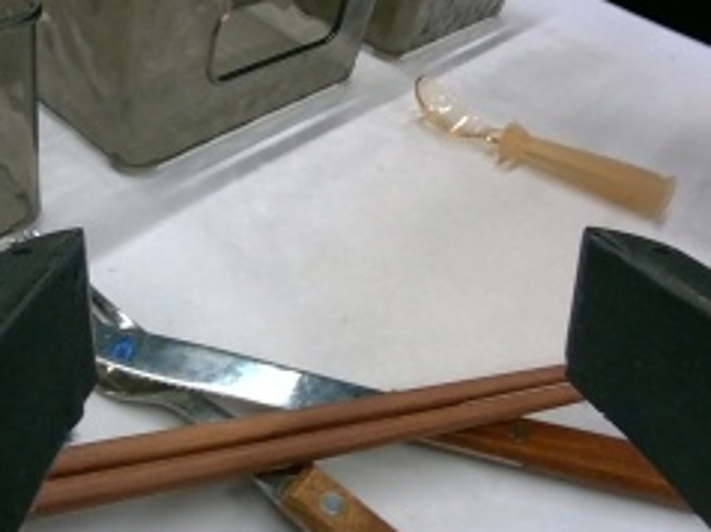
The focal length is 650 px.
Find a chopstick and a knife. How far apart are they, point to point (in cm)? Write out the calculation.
Chopstick: pixel (120, 467), depth ≈ 15.5 cm
Knife: pixel (557, 449), depth ≈ 18.4 cm
Gap in the image plane ≈ 11.7 cm
Depth gap = 18.4 − 15.5 = 2.9 cm
Straight-line distance = √(gap in the image plane² + depth gap²) = √(11.7² + 2.9²) = 12.1 cm
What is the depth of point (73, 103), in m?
0.25
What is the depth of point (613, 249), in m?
0.09
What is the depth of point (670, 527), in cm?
18.4
